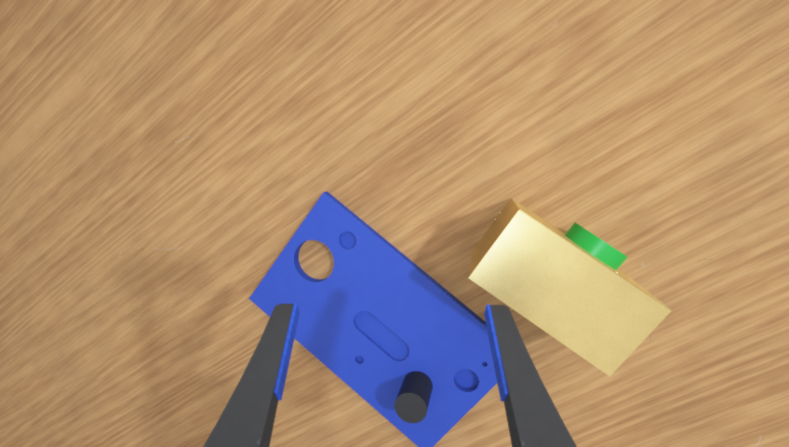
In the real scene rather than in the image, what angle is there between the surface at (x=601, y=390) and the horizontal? 0°
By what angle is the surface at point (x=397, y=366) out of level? 1°
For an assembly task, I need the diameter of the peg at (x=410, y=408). 1 inch
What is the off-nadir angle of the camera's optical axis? 16°
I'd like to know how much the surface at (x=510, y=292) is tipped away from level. 0°
